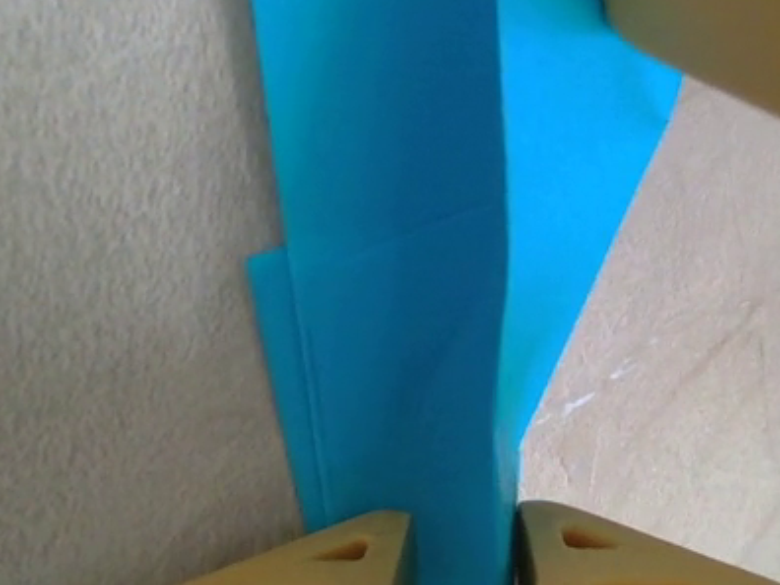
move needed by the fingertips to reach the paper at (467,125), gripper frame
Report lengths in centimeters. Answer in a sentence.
Move the gripper 0 cm to the right, 5 cm up and 1 cm forward.

